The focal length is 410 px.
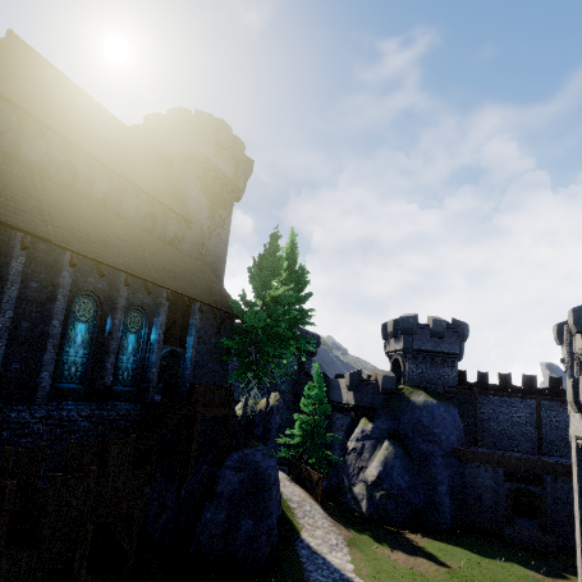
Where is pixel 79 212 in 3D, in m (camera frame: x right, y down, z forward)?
(-9.41, -3.45, 17.63)

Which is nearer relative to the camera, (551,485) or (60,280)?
(60,280)

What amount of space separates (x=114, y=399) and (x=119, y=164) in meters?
13.0

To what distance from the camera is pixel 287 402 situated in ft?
171

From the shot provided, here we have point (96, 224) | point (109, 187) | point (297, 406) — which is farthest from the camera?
point (297, 406)

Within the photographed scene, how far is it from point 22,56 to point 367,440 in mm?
36189

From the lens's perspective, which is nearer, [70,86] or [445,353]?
[70,86]

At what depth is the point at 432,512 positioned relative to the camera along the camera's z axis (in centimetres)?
3193

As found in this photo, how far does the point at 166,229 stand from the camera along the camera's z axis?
26.0 metres

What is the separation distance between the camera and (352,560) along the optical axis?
78.0ft

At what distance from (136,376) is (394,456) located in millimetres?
23483

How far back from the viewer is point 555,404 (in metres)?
38.7

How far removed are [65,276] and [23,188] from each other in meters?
3.69

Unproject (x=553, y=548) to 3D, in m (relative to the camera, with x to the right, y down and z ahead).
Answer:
(18.09, 17.89, 29.39)

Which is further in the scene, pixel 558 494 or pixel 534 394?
pixel 534 394

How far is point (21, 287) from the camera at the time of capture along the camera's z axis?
14.2 m

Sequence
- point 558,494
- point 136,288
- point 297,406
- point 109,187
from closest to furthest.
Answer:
point 136,288, point 109,187, point 558,494, point 297,406

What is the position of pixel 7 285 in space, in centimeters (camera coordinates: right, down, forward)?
(-971, -17, 1332)

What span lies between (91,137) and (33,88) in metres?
3.27

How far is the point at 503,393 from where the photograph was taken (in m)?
40.3

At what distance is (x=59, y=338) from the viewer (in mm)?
15132

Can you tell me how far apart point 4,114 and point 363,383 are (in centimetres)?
3487

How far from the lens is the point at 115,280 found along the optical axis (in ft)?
60.0
